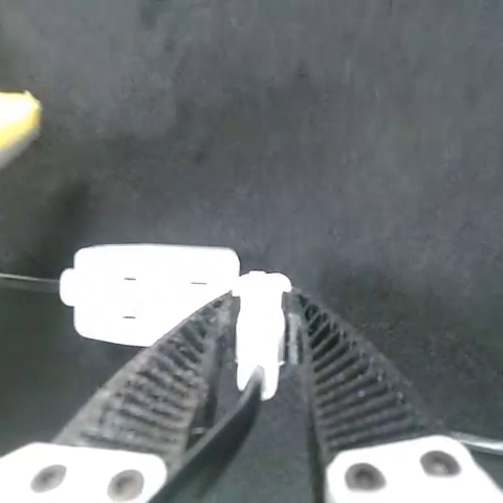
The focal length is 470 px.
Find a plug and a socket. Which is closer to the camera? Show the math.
Plug: pixel (260, 320), depth ≈ 12.2 cm
Socket: pixel (150, 291), depth ≈ 14.4 cm
Compare the depths: 12.2 < 14.4
Answer: plug
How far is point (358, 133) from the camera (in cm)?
15.4
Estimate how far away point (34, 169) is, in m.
0.16
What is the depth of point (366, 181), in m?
0.15
